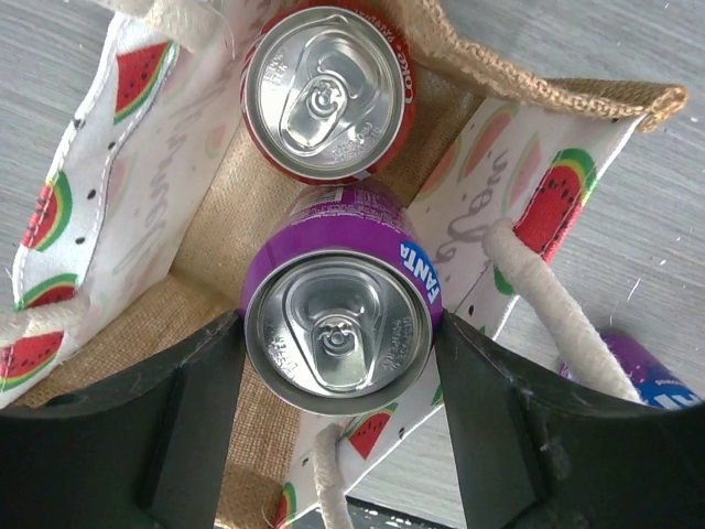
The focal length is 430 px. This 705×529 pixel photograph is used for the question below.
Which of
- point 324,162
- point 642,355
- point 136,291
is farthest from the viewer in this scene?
point 642,355

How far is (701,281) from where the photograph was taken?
293 mm

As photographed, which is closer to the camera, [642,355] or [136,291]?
[136,291]

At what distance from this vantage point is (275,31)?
5.31 inches

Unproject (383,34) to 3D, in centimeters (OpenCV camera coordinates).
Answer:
(1.2, -7.4, 13.5)

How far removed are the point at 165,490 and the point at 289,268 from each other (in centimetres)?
6.0

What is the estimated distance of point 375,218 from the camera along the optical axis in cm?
12.8

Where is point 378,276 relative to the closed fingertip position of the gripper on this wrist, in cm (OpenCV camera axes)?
(1.1, -1.6, -2.9)

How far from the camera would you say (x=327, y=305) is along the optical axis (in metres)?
0.124

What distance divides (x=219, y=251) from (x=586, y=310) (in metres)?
0.257

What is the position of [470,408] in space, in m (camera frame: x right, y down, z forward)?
(0.031, 0.034, 0.106)

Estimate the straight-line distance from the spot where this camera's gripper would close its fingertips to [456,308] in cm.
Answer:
4.4

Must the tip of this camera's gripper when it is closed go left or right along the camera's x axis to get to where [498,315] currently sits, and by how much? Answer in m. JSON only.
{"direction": "right", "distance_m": 0.050}

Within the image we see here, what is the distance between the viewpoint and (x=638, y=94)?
0.375 ft

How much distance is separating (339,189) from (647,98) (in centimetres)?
9.4

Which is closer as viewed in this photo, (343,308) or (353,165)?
(343,308)

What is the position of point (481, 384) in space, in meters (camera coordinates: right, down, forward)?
(0.030, 0.026, 0.097)

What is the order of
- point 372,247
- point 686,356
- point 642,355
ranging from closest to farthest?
point 372,247
point 642,355
point 686,356

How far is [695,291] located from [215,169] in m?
0.331

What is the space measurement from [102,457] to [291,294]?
0.068 metres

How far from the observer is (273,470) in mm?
194

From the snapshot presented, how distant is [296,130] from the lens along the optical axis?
0.477ft

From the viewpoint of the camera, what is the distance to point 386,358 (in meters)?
0.129

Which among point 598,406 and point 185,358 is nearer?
point 598,406

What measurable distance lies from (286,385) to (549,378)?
7.6 cm

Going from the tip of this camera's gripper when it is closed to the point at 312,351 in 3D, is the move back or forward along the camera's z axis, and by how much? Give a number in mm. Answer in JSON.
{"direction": "back", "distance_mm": 21}

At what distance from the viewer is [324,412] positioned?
0.133 metres
